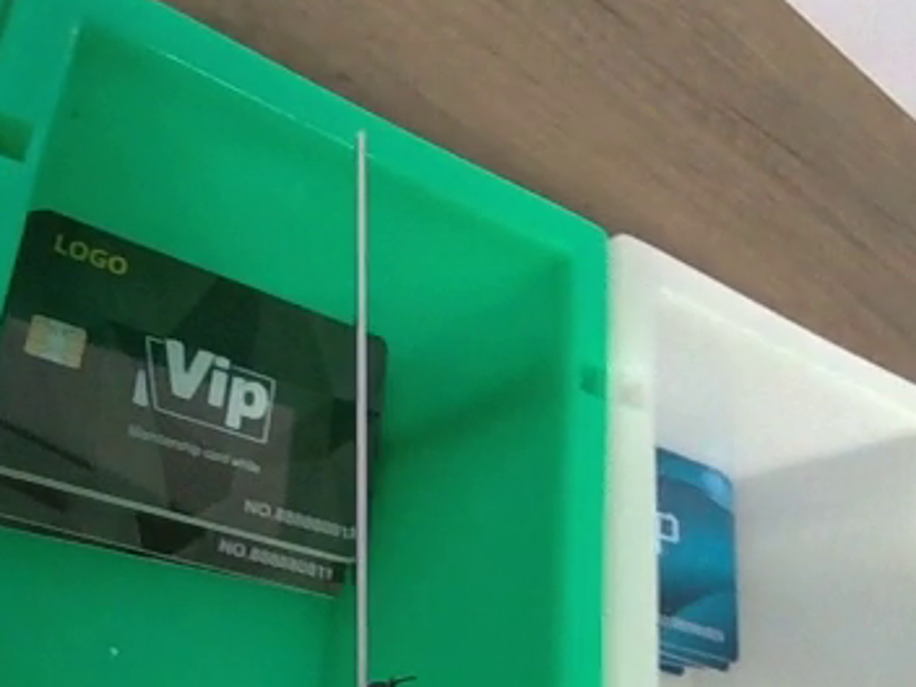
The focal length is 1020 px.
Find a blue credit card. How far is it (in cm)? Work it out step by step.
Location: (693, 493)
Opposite edges: (696, 461), (699, 664)
Apparent size = sqrt((699 - 696)^2 + (664 - 461)^2) = 203 px
True size ≈ 5.6 cm
Distance = focal length * true size / apparent size = 1020 * 5.6 / 203 = 28.1 cm
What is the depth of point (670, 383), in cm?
25.1
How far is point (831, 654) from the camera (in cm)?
26.0
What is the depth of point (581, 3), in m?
0.362
